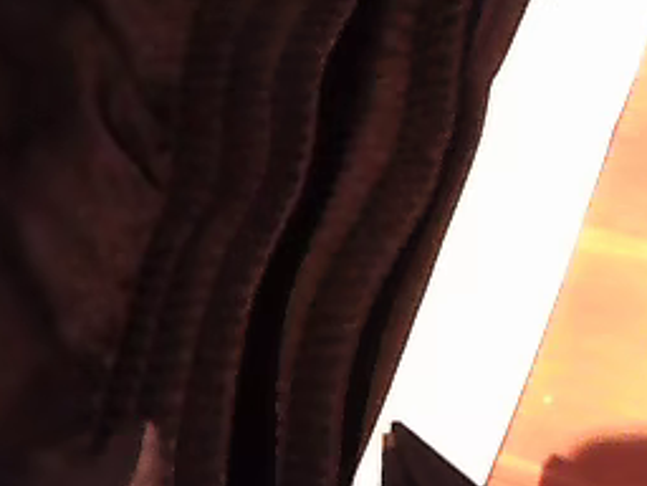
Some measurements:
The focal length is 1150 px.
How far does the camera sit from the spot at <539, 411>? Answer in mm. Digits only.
234

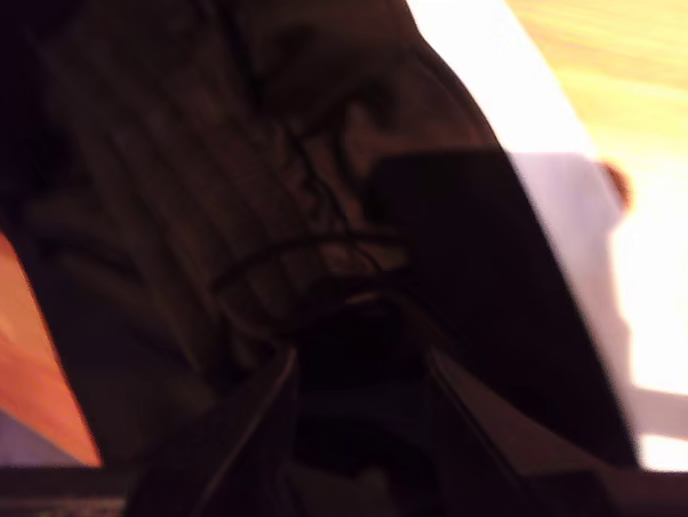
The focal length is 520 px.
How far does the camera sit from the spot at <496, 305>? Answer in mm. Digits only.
195

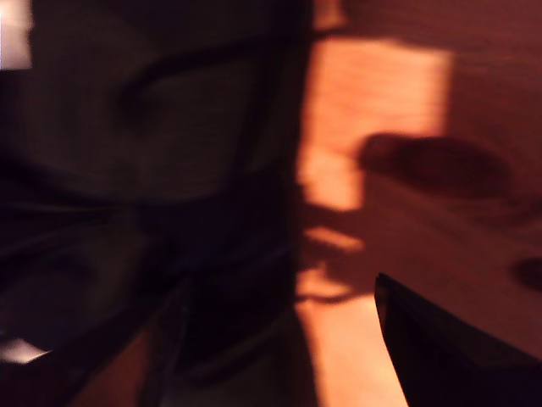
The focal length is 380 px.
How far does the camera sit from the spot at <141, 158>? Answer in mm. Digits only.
170

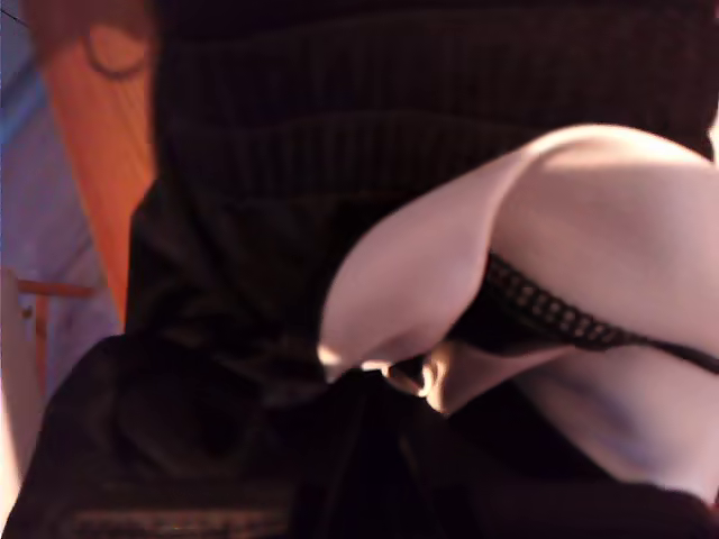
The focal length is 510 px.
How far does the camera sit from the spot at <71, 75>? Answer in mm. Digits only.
325

